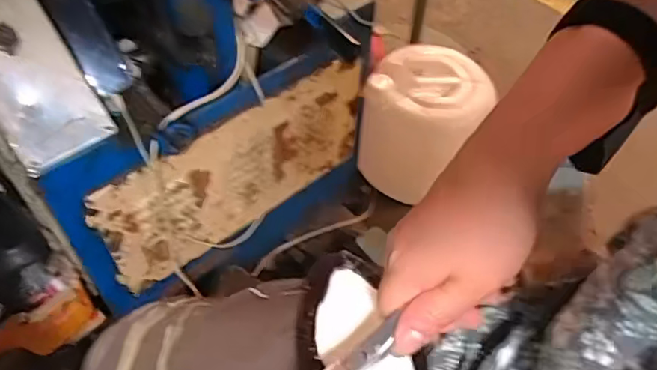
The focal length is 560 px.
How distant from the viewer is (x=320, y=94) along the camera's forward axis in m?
1.05

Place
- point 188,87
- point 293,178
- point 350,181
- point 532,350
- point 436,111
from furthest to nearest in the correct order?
point 350,181 → point 436,111 → point 293,178 → point 188,87 → point 532,350

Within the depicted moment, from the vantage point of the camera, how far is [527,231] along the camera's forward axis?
0.30 metres

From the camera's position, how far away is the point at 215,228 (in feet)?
3.57

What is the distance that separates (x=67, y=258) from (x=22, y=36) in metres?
0.38

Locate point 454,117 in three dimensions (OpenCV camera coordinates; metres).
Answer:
(0.294, -0.158, 1.302)

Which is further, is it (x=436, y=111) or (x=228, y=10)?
(x=436, y=111)

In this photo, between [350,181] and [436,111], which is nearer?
[436,111]

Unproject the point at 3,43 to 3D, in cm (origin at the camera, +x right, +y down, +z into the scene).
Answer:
(-42.6, -18.5, 73.1)

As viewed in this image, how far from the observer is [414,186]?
4.674 ft

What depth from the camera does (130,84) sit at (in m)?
0.87

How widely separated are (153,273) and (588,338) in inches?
35.74

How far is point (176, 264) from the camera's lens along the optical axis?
41.58 inches

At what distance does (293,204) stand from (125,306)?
1.609 feet

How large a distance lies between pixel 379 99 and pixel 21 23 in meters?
0.75

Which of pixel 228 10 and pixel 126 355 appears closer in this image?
pixel 126 355

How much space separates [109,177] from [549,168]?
2.258 ft

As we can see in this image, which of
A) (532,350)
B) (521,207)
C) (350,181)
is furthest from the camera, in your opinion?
(350,181)

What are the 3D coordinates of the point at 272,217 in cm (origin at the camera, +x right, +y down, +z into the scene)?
(-14.0, 8.1, 138.7)

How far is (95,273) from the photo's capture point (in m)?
0.98

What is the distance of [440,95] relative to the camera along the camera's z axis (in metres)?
1.34

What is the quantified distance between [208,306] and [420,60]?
1.06 m

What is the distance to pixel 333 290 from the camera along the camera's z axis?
41.5 cm
